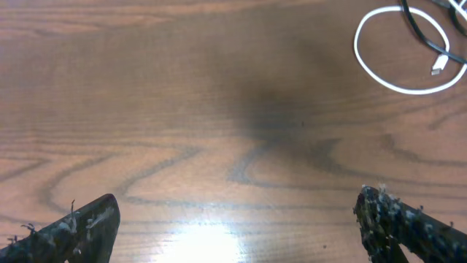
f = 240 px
Operator: To line the tool tip up with the small plug seen at (439, 65), do you move up or down in the image? Reply in plain English.
Robot: Camera frame says up.
Operator: does the tool need to go right to center on the small plug seen at (439, 65)
Robot: Yes.
